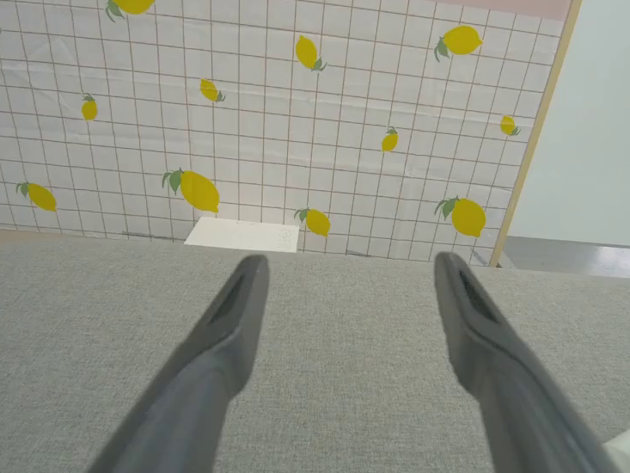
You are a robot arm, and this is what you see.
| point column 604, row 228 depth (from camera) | 42.7 inches |
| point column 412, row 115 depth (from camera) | 31.6 inches |
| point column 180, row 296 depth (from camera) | 13.4 inches |
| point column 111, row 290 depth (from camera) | 13.5 inches |
